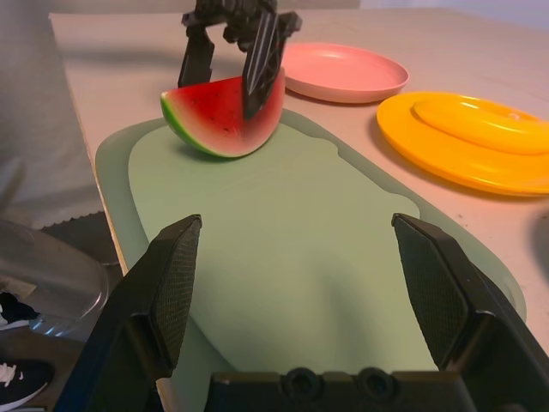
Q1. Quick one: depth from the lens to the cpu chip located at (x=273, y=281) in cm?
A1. This image doesn't seem to have a cpu chip in it.

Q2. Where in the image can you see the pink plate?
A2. (x=343, y=72)

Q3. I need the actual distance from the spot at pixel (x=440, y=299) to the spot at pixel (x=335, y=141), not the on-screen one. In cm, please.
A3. Somewhere around 24.3 cm.

